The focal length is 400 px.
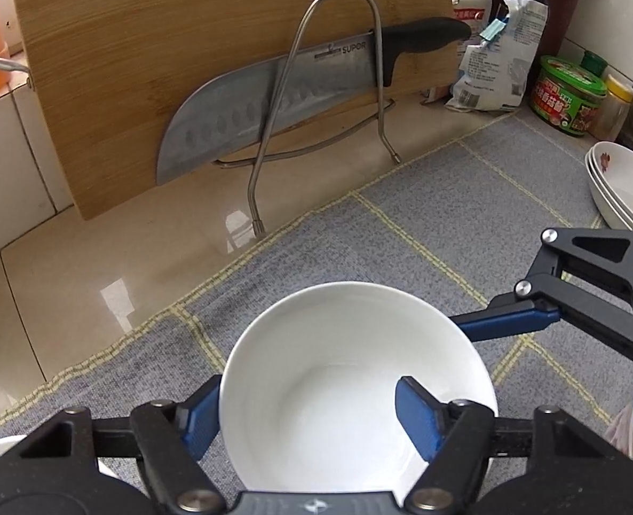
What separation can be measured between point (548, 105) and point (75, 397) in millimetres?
584

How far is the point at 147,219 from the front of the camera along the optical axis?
261 millimetres

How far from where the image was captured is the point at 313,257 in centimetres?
25.1

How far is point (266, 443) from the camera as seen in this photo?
0.471 ft

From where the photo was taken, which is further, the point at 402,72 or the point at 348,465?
the point at 402,72

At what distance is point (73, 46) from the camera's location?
0.144 meters

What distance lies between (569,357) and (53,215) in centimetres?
38.8

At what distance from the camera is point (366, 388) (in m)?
0.173

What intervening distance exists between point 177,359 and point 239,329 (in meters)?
0.038

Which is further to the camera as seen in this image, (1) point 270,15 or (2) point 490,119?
(2) point 490,119

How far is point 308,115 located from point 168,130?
3.86 inches

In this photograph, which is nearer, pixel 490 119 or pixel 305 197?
pixel 305 197

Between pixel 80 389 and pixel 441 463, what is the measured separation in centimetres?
18.4

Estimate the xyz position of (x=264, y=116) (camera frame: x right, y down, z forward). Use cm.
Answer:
(-3.1, -8.5, 22.8)

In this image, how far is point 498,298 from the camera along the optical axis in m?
0.161

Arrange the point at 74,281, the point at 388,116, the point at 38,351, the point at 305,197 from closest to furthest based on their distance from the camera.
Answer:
the point at 38,351
the point at 74,281
the point at 305,197
the point at 388,116

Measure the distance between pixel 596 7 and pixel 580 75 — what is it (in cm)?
15.6

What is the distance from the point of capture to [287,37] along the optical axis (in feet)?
0.714

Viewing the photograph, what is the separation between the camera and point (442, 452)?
0.072 metres

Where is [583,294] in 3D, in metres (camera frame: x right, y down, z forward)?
(0.103, 0.012, 0.128)

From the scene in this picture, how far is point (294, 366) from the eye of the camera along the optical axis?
0.551 ft

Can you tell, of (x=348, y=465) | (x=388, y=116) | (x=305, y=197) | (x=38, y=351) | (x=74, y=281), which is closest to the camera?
(x=348, y=465)

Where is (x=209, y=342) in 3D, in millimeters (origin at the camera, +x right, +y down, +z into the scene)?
(-57, 45, 202)
